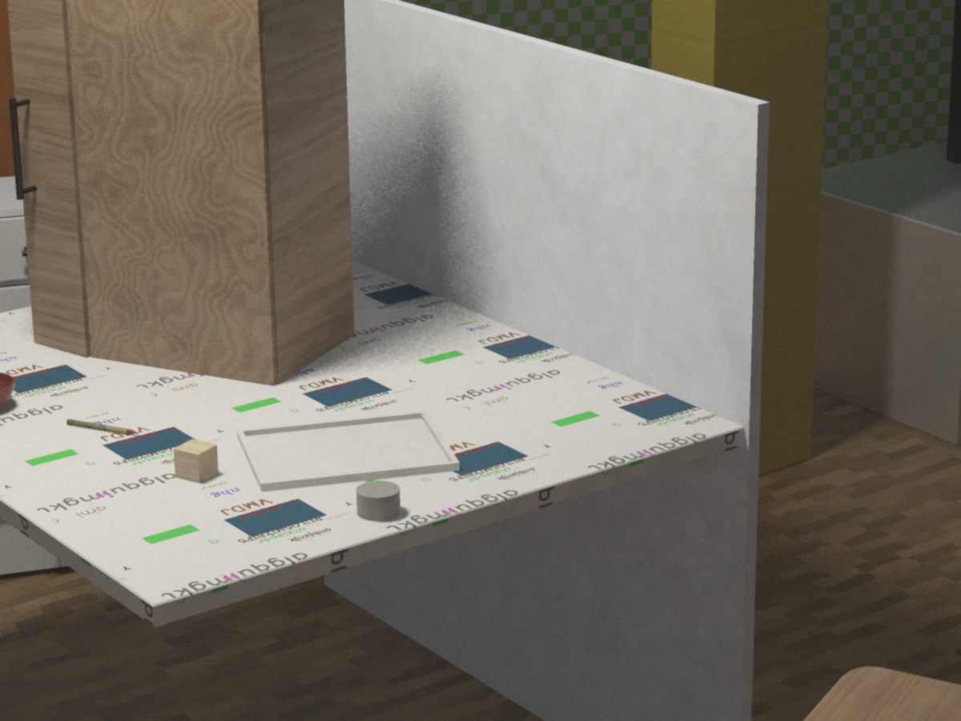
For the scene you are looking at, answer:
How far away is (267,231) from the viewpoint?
3.483m

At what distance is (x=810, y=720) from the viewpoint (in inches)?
117.31

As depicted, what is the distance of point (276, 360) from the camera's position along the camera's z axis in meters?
3.555

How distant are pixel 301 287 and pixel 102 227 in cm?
30.6

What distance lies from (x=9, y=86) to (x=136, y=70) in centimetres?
199.7

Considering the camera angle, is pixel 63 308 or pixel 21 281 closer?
pixel 63 308

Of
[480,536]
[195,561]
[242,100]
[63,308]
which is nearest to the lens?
[195,561]

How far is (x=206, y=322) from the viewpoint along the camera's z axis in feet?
11.732

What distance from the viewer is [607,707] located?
379.9cm

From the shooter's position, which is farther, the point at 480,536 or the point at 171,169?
the point at 480,536

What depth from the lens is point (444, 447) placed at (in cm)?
330.0

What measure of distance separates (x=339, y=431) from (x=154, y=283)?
411 mm

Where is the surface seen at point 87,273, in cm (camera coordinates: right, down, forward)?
(-58.1, -12.9, 363.9)

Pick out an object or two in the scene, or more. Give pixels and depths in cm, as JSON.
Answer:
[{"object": "pen", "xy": [100, 427], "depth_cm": 340.0}, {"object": "cylinder", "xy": [378, 501], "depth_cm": 308.8}]

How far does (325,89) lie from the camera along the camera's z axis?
3.576 metres

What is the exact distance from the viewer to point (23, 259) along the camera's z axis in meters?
4.424

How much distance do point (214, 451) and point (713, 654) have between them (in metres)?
0.816

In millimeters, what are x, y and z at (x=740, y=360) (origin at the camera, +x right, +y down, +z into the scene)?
(355, 1, 3365)
